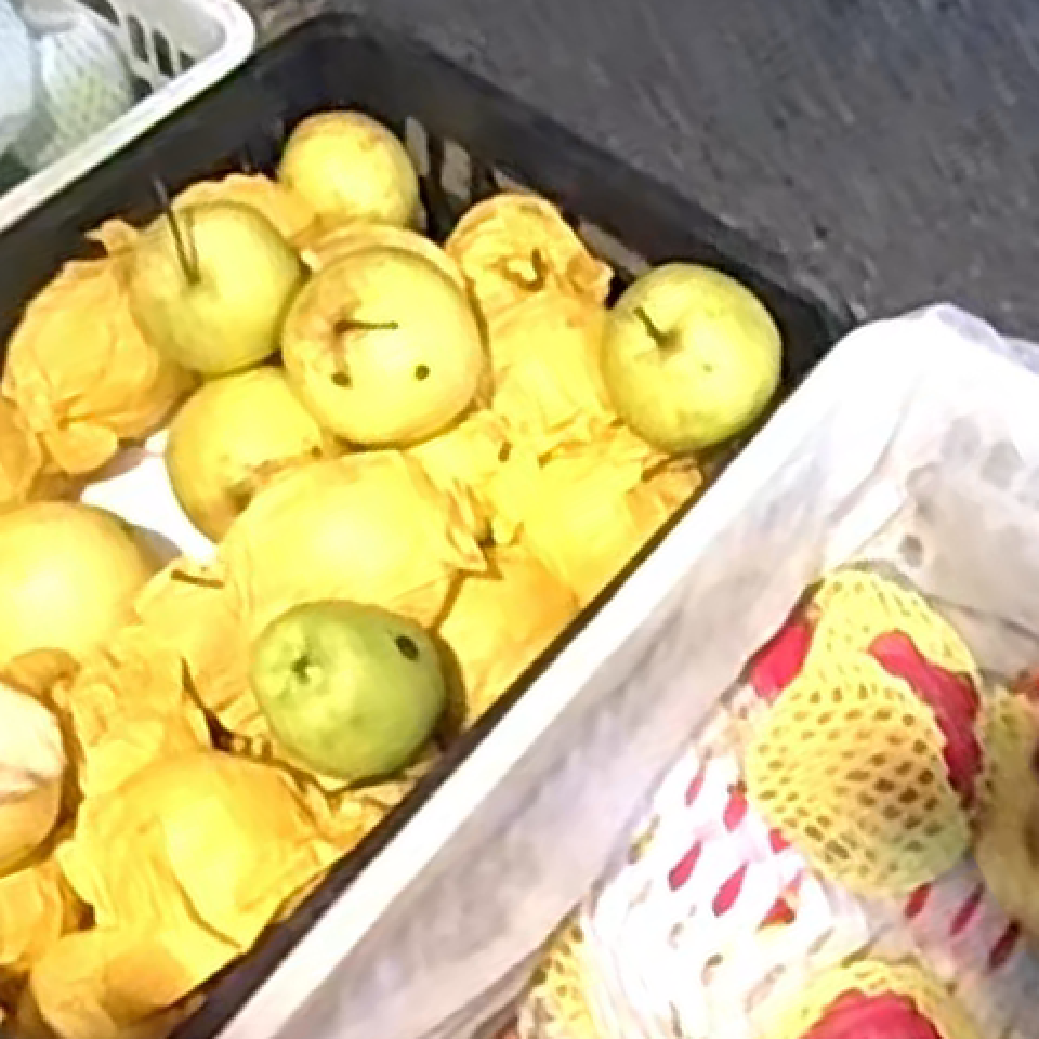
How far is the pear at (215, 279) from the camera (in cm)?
71.3
